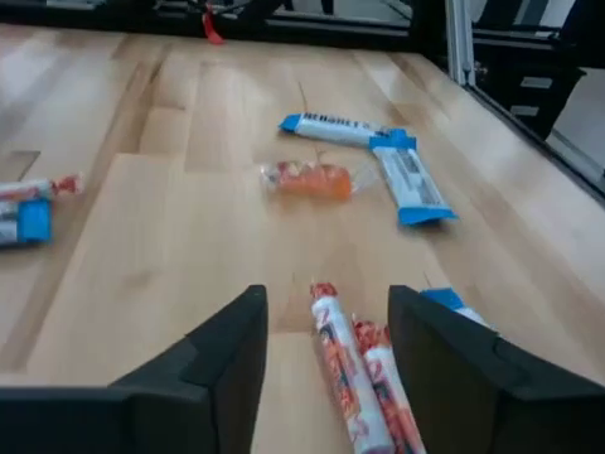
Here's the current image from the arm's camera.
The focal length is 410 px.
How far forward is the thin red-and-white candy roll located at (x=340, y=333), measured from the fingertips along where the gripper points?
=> 37 millimeters
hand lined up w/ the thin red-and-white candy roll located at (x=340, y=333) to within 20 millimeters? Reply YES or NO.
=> NO
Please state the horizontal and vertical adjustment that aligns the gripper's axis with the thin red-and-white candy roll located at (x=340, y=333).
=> 8 millimeters right, 35 millimeters down
